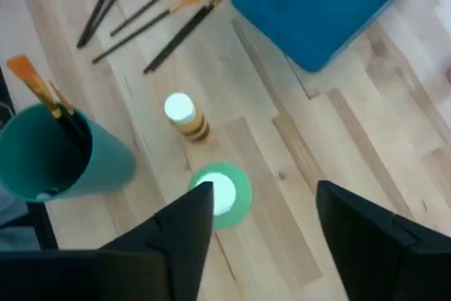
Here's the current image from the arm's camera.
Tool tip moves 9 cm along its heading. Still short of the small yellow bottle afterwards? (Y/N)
Y
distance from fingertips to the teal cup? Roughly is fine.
26 cm
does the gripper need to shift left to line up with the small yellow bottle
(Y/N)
Y
